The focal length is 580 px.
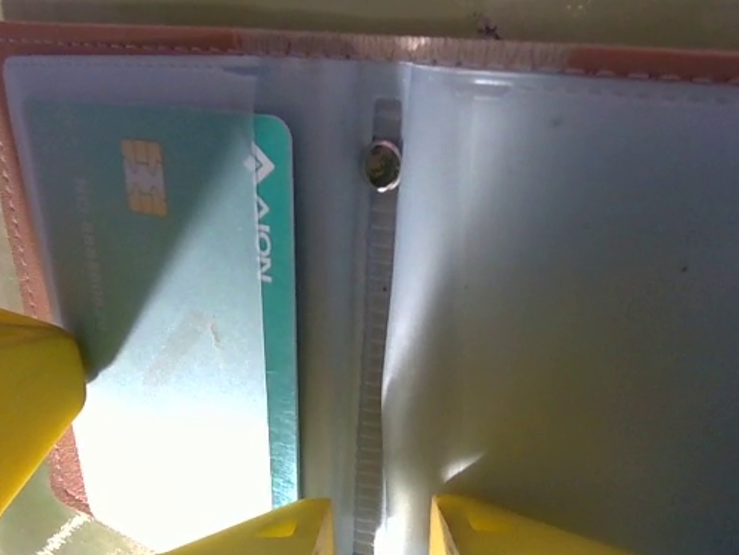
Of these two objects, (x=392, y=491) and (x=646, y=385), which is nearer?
(x=646, y=385)

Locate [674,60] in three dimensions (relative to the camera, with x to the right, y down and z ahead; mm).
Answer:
(32, -23, 61)

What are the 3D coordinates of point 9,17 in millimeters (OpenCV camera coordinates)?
(-64, -46, 103)

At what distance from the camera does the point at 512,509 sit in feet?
0.277

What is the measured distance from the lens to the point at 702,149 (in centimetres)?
6.2

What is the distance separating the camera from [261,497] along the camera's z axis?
0.101 metres

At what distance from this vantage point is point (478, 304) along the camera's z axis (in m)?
0.077

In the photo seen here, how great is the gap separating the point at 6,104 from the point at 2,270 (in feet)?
0.141

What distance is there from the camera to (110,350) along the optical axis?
0.107 meters

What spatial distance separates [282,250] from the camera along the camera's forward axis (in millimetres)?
82

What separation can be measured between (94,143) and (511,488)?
8.4 cm

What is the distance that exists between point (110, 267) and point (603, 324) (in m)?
0.079

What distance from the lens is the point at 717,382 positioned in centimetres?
6.8

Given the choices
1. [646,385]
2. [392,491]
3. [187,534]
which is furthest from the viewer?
[187,534]

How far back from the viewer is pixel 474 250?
7.5 cm

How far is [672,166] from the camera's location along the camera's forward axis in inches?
2.50

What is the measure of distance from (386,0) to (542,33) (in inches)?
0.79

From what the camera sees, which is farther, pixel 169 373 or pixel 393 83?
pixel 169 373

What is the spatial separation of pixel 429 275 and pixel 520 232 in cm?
1.3

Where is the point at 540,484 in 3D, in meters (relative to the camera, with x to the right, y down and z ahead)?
(0.025, 0.030, 0.081)

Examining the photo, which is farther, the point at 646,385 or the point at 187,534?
the point at 187,534

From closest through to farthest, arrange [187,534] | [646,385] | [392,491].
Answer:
[646,385] < [392,491] < [187,534]

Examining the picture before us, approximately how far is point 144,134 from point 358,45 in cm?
3.6
